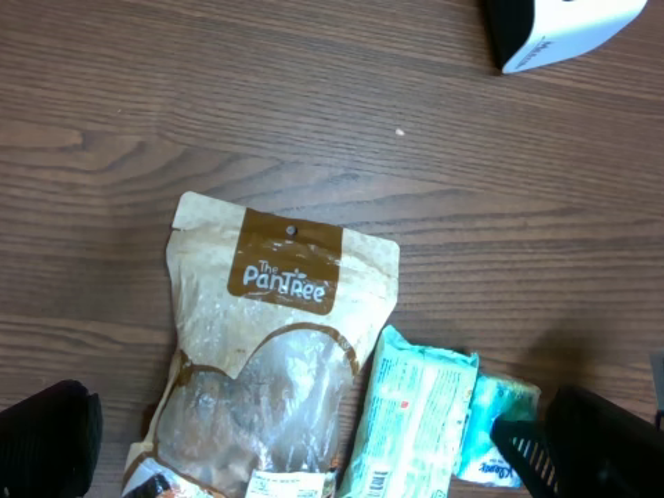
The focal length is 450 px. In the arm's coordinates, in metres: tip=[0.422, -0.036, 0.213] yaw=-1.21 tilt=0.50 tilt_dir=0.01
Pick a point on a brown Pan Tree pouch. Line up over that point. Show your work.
Brown Pan Tree pouch: pixel (287, 282)
Where the gripper would land: (253, 307)
Offset right in the picture ≈ 0.022 m
Offset up in the picture ≈ 0.015 m
Picture right, in the arm's axes = (cos(yaw), sin(yaw)) = (cos(-1.21), sin(-1.21)) = (0.353, -0.936)
Picture up, in the arm's axes = (-sin(yaw), cos(yaw)) = (0.936, 0.353)
Move = offset right × picture right + offset up × picture up = 0.022 × (0.353, -0.936) + 0.015 × (0.936, 0.353) = (0.022, -0.015) m
Target = tip + move = (0.422, -0.036) + (0.022, -0.015) = (0.444, -0.051) m
Distance to move = √(0.022² + (-0.015)²) = 0.027 m
Lined up already (within 0.02 m)? 0.027 ≥ 0.02, so no
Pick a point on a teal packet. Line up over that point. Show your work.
Teal packet: pixel (410, 433)
Where the gripper would land: (253, 307)
Offset right in the picture ≈ 0.109 m
Offset up in the picture ≈ -0.089 m
Picture right, in the arm's axes = (cos(yaw), sin(yaw)) = (cos(-1.21), sin(-1.21)) = (0.353, -0.936)
Picture up, in the arm's axes = (-sin(yaw), cos(yaw)) = (0.936, 0.353)
Move = offset right × picture right + offset up × picture up = 0.109 × (0.353, -0.936) + (-0.089) × (0.936, 0.353) = (-0.045, -0.133) m
Target = tip + move = (0.422, -0.036) + (-0.045, -0.133) = (0.377, -0.169) m
Distance to move = √((-0.045)² + (-0.133)²) = 0.140 m
Lined up already (within 0.02 m)? 0.140 ≥ 0.02, so no
